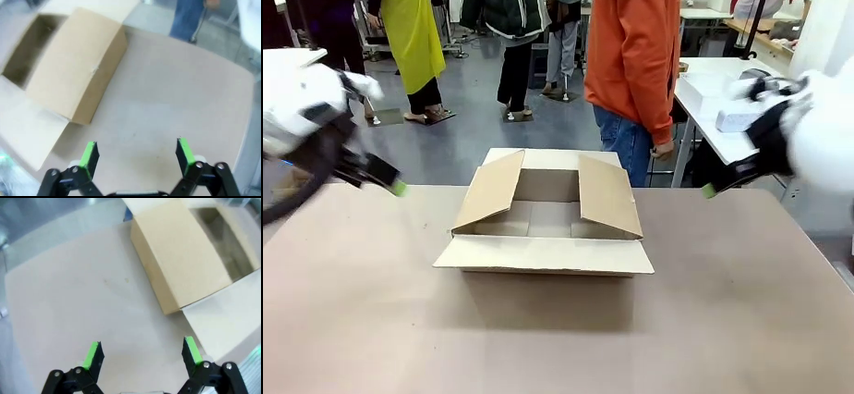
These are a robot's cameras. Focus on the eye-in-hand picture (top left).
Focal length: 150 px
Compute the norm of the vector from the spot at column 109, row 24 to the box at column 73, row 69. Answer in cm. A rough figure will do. 13
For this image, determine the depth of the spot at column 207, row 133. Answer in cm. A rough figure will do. 33
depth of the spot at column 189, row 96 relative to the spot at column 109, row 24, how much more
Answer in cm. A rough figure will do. 6
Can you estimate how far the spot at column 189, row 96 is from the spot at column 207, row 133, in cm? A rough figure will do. 11
